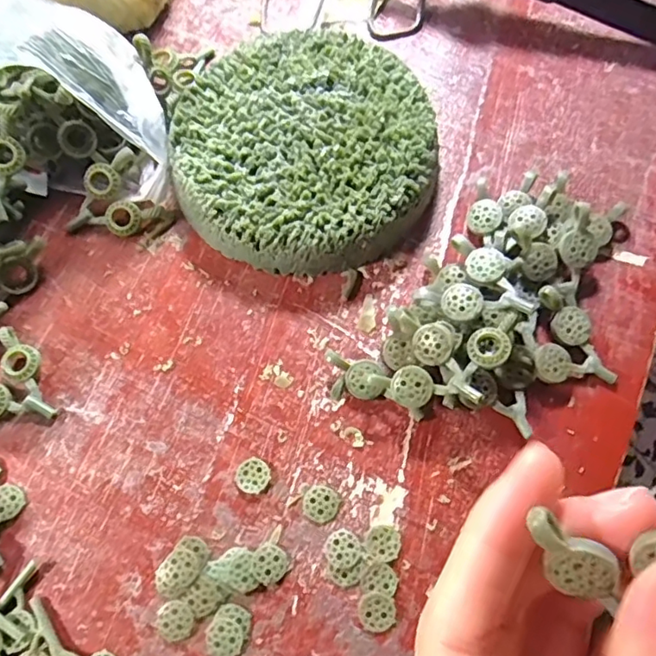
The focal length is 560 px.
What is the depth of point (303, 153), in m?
0.212
